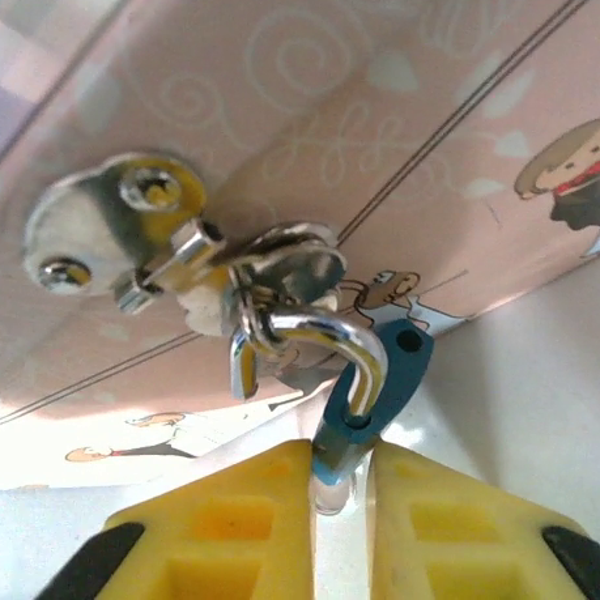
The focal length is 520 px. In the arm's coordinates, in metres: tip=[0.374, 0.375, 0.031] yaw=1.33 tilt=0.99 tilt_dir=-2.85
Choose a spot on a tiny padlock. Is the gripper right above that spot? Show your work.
Tiny padlock: pixel (371, 384)
Spot straight below the gripper: (343, 469)
Offset right in the image ≈ 0.019 m
Offset up in the image ≈ 0.012 m
Image right, in the arm's axes = (cos(yaw), sin(yaw)) = (cos(1.33), sin(1.33)) = (0.238, 0.971)
Image up, in the arm's axes = (-sin(yaw), cos(yaw)) = (-0.971, 0.238)
Move = offset right × image right + offset up × image up = 0.019 × (0.238, 0.971) + 0.012 × (-0.971, 0.238) = (-0.007, 0.021) m
New position = tip + move = (0.374, 0.375) + (-0.007, 0.021) = (0.367, 0.396) m
Length of the move = √((-0.007)² + 0.021²) = 0.022 m
Lined up (within 0.02 m)? 0.022 ≥ 0.02, so no
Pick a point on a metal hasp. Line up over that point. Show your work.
Metal hasp: pixel (143, 221)
Spot straight below the gripper: (343, 469)
Offset right in the image ≈ 0.016 m, after correcting for the viewing angle (in raw pixels, the point is left of the landing spot)
Offset up in the image ≈ 0.023 m
Image right, in the arm's axes = (cos(yaw), sin(yaw)) = (cos(1.33), sin(1.33)) = (0.238, 0.971)
Image up, in the arm's axes = (-sin(yaw), cos(yaw)) = (-0.971, 0.238)
Move = offset right × image right + offset up × image up = 0.016 × (0.238, 0.971) + 0.023 × (-0.971, 0.238) = (-0.019, 0.021) m
New position = tip + move = (0.374, 0.375) + (-0.019, 0.021) = (0.355, 0.396) m
Length of the move = √((-0.019)² + 0.021²) = 0.028 m
Lined up before the move (within 0.02 m)? 0.028 ≥ 0.02, so no
